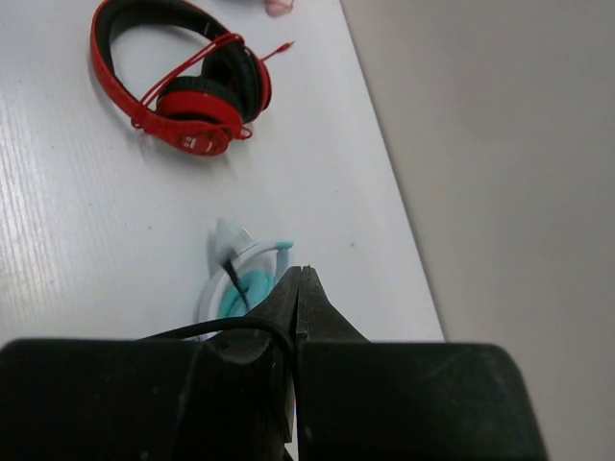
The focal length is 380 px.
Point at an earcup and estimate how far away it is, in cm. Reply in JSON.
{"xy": [232, 66], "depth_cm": 39.7}
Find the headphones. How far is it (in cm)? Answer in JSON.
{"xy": [204, 110], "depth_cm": 36.0}
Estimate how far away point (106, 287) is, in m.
0.34
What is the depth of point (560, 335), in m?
0.49
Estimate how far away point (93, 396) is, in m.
0.03
